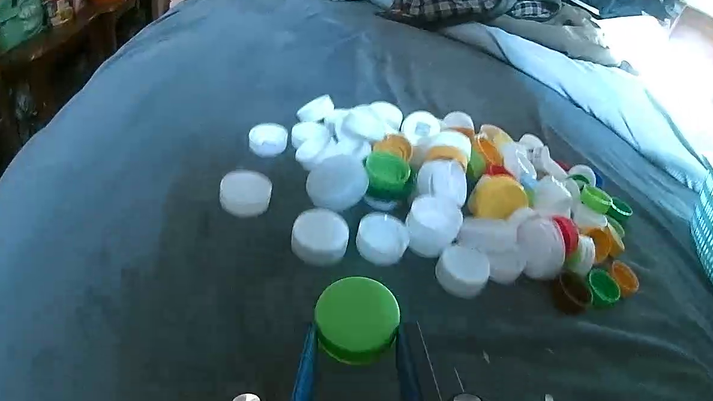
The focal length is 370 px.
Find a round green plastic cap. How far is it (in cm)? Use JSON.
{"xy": [356, 315], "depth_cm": 12.0}
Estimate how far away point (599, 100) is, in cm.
57.4
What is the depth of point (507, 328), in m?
0.189
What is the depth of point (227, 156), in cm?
25.2
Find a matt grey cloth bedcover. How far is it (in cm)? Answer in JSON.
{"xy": [102, 293], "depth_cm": 15.8}
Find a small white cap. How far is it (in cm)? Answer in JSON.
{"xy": [246, 190], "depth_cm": 21.8}
